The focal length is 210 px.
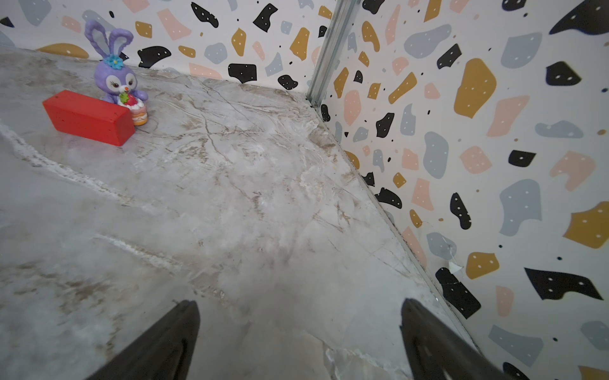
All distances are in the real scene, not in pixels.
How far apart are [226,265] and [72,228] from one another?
118 mm

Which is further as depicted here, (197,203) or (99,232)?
(197,203)

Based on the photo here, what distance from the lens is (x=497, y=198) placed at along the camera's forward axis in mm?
248

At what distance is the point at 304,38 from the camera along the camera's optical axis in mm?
433

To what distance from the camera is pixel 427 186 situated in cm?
31.4

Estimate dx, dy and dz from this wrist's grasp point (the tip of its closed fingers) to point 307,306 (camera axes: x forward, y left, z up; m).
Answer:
(0.090, -0.006, -0.044)

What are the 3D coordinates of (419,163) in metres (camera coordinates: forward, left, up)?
(0.322, -0.180, 0.036)

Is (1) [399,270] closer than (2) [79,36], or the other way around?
(1) [399,270]

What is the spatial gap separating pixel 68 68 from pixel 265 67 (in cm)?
29.5

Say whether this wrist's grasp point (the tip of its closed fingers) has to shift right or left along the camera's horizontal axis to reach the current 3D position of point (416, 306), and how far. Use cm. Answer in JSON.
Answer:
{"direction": "right", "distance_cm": 4.8}

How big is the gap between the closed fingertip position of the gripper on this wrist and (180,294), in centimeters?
11.4

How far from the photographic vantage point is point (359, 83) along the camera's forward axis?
1.355 ft

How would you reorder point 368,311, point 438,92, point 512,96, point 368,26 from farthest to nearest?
1. point 368,26
2. point 438,92
3. point 512,96
4. point 368,311

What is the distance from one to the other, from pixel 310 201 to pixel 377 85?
251 millimetres

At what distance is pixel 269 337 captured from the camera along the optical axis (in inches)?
6.36

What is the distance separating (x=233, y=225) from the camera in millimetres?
211

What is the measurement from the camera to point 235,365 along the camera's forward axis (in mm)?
145

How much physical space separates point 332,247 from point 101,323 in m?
0.191

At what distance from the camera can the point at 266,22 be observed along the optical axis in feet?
1.280

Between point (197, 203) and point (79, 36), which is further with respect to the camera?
point (79, 36)

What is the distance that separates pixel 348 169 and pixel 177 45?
1.141 ft

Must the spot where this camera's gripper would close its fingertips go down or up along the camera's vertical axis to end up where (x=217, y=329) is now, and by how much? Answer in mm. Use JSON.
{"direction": "down", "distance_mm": 44}

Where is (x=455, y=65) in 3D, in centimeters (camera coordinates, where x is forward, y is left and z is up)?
(27.5, -20.1, 14.9)

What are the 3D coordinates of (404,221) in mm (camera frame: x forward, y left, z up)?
(348, -170, -50)

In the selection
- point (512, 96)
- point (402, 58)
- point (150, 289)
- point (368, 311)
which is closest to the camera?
point (150, 289)

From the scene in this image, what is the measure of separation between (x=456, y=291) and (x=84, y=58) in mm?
632

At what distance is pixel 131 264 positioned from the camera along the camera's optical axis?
0.162 m
